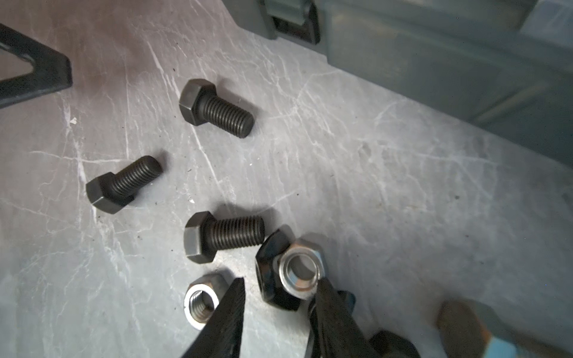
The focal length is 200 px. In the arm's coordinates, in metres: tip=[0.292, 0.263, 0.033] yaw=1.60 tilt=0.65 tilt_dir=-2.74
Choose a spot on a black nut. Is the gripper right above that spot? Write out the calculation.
Black nut: at (269, 278)
Spot straight below the gripper: (282, 280)
Offset right in the image: about -0.006 m
Offset up in the image: about 0.002 m
Image right, in the arm's axes = (cos(yaw), sin(yaw)) = (cos(1.60), sin(1.60)) = (-0.029, 1.000)
Image up, in the arm's axes = (-sin(yaw), cos(yaw)) = (-1.000, -0.029)
Move = offset right * image right + offset up * image up = -0.006 * (-0.029, 1.000) + 0.002 * (-1.000, -0.029) = (-0.002, -0.006) m
Goal = tip + move = (0.292, 0.263) + (-0.002, -0.006) = (0.290, 0.257) m
Length of the move = sqrt((-0.002)^2 + (-0.006)^2) = 0.006 m
Lined up (within 0.02 m)? 0.006 < 0.02, so yes
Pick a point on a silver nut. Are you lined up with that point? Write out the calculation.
Silver nut: at (300, 273)
Spot straight below the gripper: (282, 280)
Offset right in the image: about 0.008 m
Offset up in the image: about 0.002 m
Image right, in the arm's axes = (cos(yaw), sin(yaw)) = (cos(1.60), sin(1.60)) = (-0.029, 1.000)
Image up, in the arm's axes = (-sin(yaw), cos(yaw)) = (-1.000, -0.029)
Move = offset right * image right + offset up * image up = 0.008 * (-0.029, 1.000) + 0.002 * (-1.000, -0.029) = (-0.002, 0.008) m
Goal = tip + move = (0.292, 0.263) + (-0.002, 0.008) = (0.290, 0.271) m
Length of the move = sqrt((-0.002)^2 + 0.008^2) = 0.008 m
Lined up (within 0.02 m)? 0.008 < 0.02, so yes
